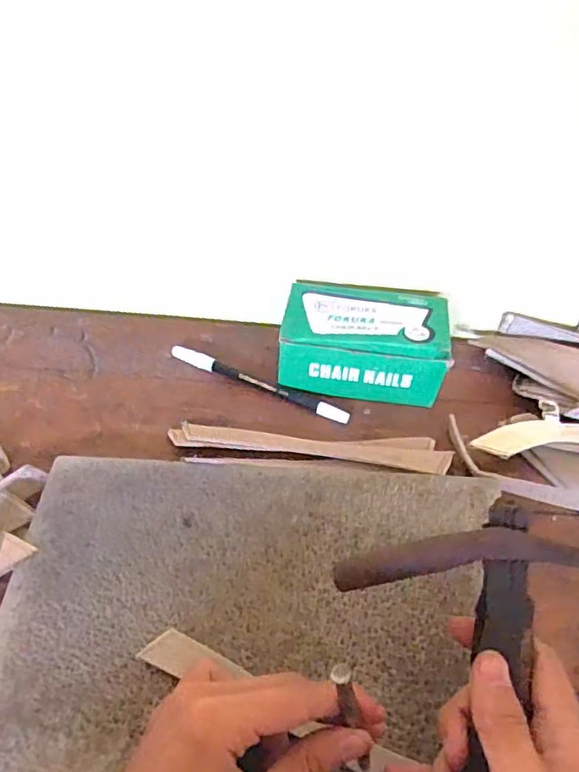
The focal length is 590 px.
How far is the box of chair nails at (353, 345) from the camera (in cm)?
44.6
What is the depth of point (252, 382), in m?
0.439
